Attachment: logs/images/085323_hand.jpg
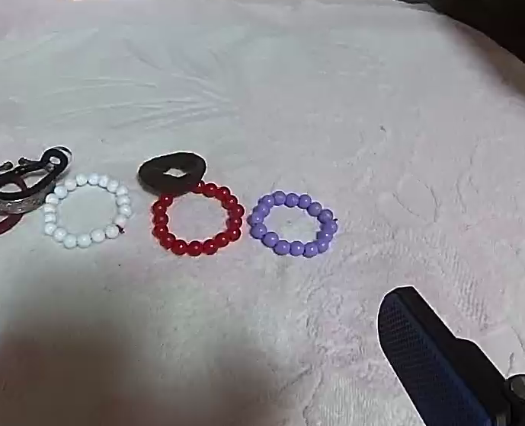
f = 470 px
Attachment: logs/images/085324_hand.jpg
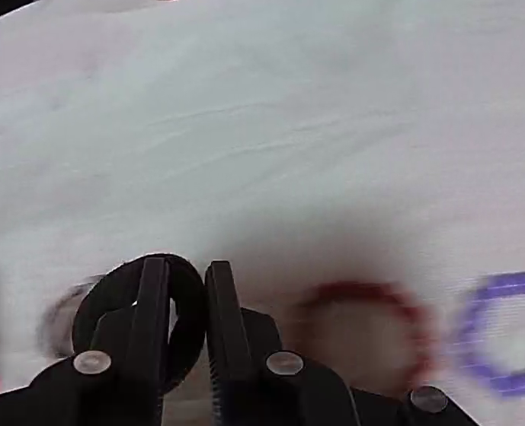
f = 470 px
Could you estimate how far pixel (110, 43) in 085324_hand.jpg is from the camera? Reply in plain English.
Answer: Pixel (110, 43) in 085324_hand.jpg is at a depth of 50.2 cm.
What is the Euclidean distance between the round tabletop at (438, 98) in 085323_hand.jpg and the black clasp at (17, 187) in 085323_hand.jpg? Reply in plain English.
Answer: In the real scene, the round tabletop at (438, 98) in 085323_hand.jpg and the black clasp at (17, 187) in 085323_hand.jpg are separated by 39.4 cm, point to point.
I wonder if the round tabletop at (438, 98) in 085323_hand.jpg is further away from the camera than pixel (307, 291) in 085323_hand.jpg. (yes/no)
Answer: yes
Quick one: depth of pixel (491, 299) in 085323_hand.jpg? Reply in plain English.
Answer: The distance from the camera to pixel (491, 299) in 085323_hand.jpg is 28.1 cm.
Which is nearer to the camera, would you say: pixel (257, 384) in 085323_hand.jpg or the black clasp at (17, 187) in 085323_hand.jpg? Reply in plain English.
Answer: Out of pixel (257, 384) in 085323_hand.jpg and the black clasp at (17, 187) in 085323_hand.jpg, closest to the camera is pixel (257, 384) in 085323_hand.jpg.
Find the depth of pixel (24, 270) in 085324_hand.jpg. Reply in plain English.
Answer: The depth of pixel (24, 270) in 085324_hand.jpg is 30.0 cm.
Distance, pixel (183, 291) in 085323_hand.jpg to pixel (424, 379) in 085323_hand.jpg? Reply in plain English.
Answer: The distance from pixel (183, 291) in 085323_hand.jpg to pixel (424, 379) in 085323_hand.jpg is 19.8 cm.
